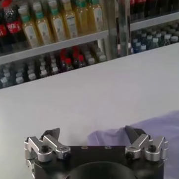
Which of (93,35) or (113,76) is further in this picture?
(93,35)

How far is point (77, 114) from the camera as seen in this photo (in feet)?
0.878

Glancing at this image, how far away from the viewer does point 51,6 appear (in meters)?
0.792

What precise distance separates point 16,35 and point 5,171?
763mm

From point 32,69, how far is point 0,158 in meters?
0.842

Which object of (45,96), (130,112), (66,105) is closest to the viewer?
(130,112)

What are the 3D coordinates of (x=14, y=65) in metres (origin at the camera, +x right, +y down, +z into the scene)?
(-0.503, -0.158, 1.059)

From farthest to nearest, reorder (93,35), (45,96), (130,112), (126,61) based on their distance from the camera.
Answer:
(93,35) > (126,61) > (45,96) > (130,112)

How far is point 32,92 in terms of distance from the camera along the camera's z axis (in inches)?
13.42

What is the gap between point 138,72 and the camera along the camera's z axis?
34.8 cm

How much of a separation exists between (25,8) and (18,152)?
30.45 inches

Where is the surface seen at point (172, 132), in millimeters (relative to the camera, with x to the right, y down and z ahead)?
(109, 57, 214)

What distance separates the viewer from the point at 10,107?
1.019ft

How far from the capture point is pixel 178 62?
0.358 metres

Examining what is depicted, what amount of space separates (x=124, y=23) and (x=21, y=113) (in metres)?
0.688

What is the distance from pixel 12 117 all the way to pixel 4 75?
78.7 cm

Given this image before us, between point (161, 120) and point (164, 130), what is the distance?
17 mm

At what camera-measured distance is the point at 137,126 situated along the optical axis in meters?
0.230

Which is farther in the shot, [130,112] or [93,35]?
[93,35]

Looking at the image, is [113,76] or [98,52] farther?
[98,52]

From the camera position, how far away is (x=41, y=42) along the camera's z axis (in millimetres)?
859

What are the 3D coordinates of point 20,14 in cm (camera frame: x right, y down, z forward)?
(-33.3, -36.3, 77.4)

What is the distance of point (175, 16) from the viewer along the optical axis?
3.142ft
